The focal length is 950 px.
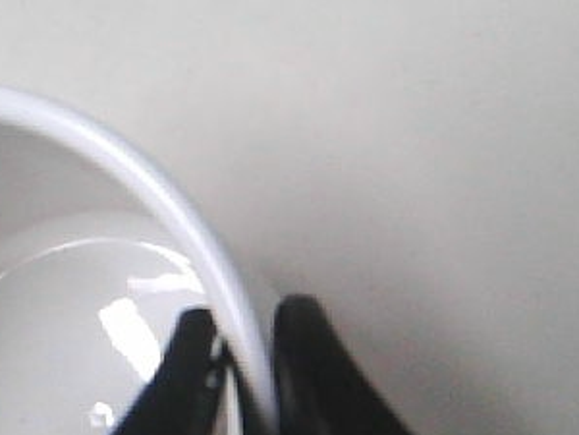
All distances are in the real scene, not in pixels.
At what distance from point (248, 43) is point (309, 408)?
180 mm

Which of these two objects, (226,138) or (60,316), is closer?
(60,316)

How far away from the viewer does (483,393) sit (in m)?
0.25

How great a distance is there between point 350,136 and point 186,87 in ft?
0.15

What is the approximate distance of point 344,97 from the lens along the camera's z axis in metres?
0.26

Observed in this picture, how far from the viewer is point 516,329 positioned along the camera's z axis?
0.815ft

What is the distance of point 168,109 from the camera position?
25.4 centimetres

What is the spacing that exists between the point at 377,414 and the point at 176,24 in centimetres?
18.7

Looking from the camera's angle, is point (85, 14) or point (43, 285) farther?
point (85, 14)

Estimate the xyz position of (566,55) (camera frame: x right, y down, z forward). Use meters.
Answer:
(0.075, -0.044, 0.258)

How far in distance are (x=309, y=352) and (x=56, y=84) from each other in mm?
175

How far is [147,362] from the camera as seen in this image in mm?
175

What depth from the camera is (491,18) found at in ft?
0.85

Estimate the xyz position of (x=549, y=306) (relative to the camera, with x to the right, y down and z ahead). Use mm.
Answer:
(66, 22, 249)

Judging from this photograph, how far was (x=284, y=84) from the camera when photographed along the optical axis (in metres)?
0.26

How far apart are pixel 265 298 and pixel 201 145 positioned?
44mm

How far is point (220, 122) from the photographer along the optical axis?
25.4 centimetres

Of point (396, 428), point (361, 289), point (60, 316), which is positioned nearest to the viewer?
point (396, 428)

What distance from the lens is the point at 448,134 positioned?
0.837ft

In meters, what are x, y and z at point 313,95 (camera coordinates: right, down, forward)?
(0.007, -0.033, 0.256)

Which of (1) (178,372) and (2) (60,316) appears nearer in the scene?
(1) (178,372)

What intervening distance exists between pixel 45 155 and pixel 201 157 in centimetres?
11.9

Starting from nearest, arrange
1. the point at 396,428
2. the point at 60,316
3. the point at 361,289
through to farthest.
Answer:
the point at 396,428, the point at 60,316, the point at 361,289
